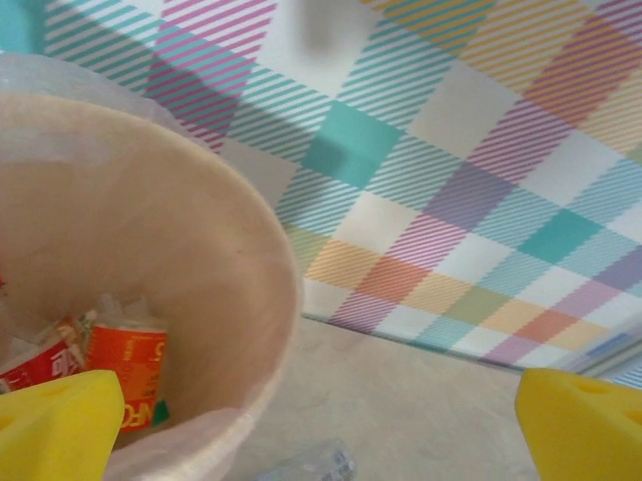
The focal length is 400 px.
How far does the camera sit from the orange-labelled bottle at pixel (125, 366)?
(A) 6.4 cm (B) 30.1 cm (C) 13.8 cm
B

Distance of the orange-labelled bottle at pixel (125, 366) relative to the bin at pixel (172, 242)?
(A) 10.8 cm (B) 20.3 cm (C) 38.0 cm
A

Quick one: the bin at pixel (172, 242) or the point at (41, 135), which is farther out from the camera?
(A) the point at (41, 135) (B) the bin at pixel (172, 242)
B

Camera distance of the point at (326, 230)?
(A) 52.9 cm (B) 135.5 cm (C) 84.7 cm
A

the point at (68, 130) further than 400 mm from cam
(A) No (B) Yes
A

